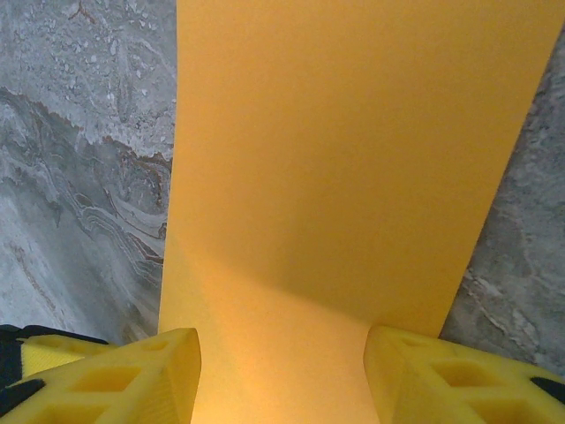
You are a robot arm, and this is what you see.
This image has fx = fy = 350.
distance camera the spot at (33, 53)
(in cm)
17.2 cm
Determine whether the paper seen at (353, 159) is located at a distance greater than 4 cm from the camera. Reply YES or NO.
YES
What depth would a depth sensor at the camera report for the spot at (244, 192)? (in cm)
10.8 cm
If you measured straight from the spot at (33, 53) to the paper seen at (353, 159) with a ruler, what would you get? (in cm)
18.1 cm
